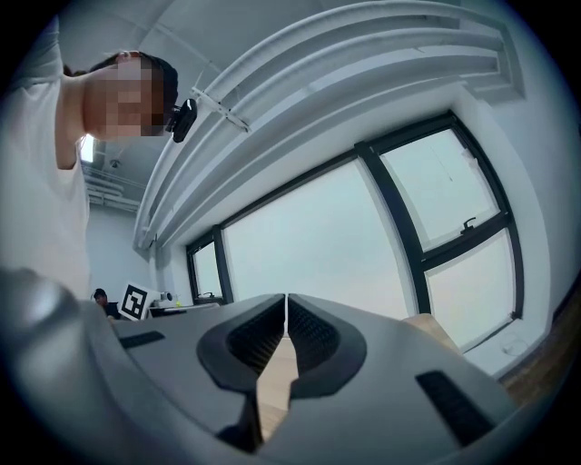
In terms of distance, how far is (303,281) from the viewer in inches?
40.64

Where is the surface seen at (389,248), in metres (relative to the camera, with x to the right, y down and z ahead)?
(0.665, 0.140, 0.770)

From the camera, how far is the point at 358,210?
901 mm

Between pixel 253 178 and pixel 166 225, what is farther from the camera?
pixel 166 225

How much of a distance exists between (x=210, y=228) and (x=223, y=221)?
249mm

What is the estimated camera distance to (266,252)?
48.89 inches

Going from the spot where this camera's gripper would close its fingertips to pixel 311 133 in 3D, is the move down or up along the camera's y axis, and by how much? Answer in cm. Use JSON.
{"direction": "up", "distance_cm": 62.9}

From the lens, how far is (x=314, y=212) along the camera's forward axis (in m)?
1.062

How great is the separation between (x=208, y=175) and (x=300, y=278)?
1189 mm

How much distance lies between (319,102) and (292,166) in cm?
48.5

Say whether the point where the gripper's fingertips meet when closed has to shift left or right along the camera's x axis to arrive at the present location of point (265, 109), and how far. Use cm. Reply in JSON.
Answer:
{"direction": "left", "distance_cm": 12.9}

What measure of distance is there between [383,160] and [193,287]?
2679 millimetres

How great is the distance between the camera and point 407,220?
658 mm

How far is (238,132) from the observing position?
2.496ft

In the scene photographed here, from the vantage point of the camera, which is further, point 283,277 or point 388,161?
point 283,277

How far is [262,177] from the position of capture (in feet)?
3.214

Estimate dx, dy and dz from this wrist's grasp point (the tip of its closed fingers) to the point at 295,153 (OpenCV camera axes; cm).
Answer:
(5.3, -52.9, 72.1)

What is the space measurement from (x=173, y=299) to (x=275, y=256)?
1725mm

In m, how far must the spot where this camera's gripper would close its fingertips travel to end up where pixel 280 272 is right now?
1.091

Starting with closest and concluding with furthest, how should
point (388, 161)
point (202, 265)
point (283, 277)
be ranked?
point (388, 161), point (283, 277), point (202, 265)

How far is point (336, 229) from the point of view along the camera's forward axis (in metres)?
0.962

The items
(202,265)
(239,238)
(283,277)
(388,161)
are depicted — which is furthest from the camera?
(202,265)

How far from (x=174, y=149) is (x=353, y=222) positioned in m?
1.333

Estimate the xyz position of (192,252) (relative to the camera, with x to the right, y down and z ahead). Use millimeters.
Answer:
(-1475, 383, 1824)

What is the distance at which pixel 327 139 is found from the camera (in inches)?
29.81

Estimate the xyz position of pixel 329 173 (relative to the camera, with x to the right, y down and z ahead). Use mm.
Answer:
(334, -427, 1031)

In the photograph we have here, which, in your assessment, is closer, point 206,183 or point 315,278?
point 315,278
